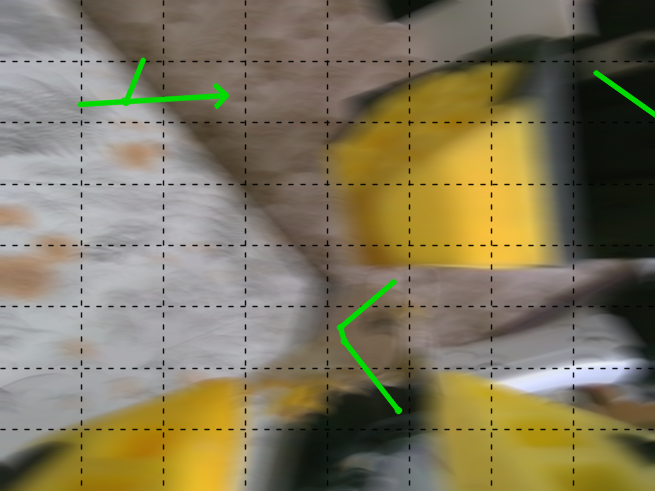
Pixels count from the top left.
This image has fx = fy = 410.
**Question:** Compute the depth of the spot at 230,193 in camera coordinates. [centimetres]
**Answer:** ~60.9 cm.

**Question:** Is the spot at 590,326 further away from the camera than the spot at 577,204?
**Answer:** Yep.

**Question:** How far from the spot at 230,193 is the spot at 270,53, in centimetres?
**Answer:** ~21.1 cm.

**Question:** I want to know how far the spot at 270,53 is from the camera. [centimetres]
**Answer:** ~58.8 cm.

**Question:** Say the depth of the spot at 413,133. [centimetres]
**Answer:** ~8.9 cm.

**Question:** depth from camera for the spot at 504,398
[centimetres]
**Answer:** ~7.6 cm.

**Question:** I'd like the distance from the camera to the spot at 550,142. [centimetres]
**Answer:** ~8.7 cm.

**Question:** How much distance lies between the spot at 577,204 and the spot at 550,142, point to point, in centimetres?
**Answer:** ~4.5 cm.

